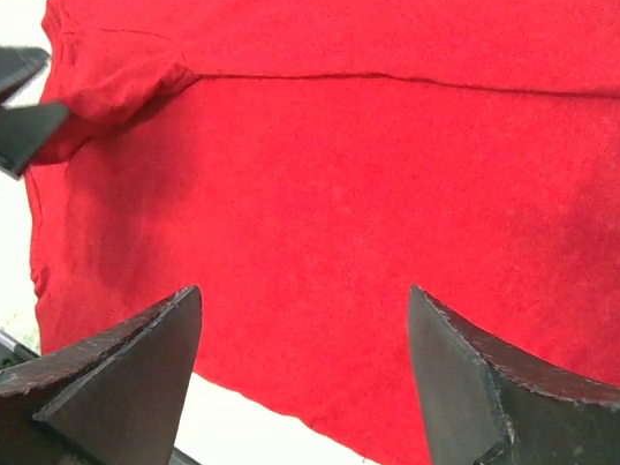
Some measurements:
How far is the surface at (364, 399) from where the picture was taken in cm? Digits only.
30
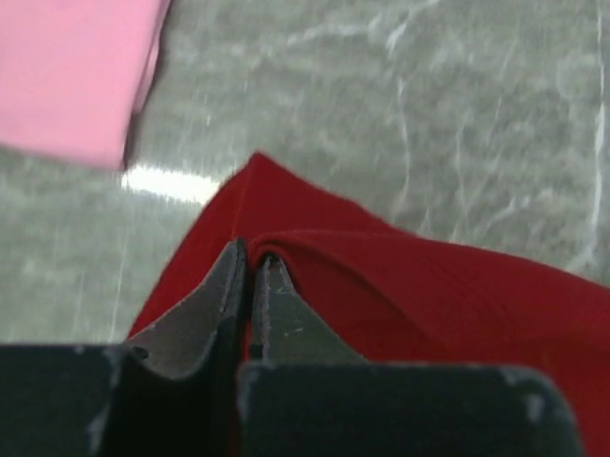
How far is the surface at (359, 452) from where the picture was taken in cm? Digits only.
3
